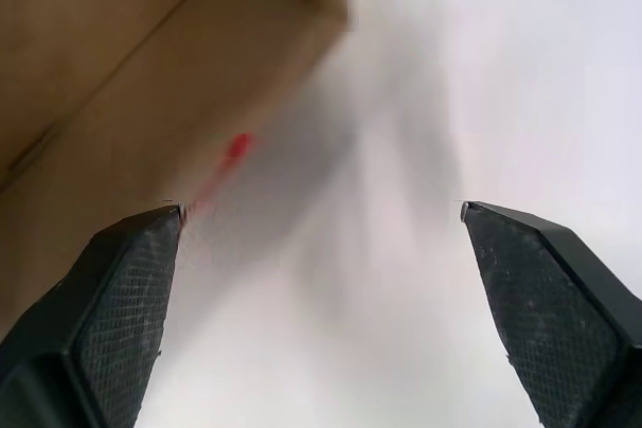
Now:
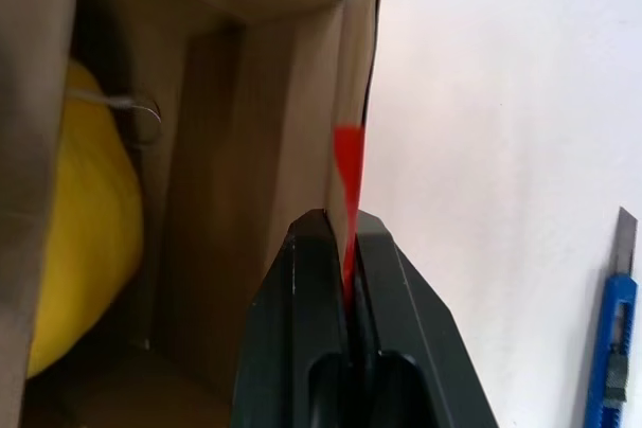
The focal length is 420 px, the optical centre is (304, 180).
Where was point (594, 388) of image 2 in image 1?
out of view
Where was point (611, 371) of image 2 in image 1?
out of view
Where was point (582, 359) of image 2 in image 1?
out of view
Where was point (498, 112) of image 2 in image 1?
[625, 88]
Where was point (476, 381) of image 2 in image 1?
on the gripper
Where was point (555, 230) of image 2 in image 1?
out of view
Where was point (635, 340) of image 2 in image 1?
out of view
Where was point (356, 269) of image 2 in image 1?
on the gripper
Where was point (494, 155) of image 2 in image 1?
[628, 147]
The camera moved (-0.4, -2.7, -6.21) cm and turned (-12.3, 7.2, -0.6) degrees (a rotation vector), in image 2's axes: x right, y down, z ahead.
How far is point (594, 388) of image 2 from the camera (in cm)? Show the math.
Match in image 1: out of view, so can't triangulate
Depth by eye ≈ 20.0 cm
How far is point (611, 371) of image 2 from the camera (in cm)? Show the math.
Match in image 1: out of view, so can't triangulate
Depth by eye ≈ 19.8 cm
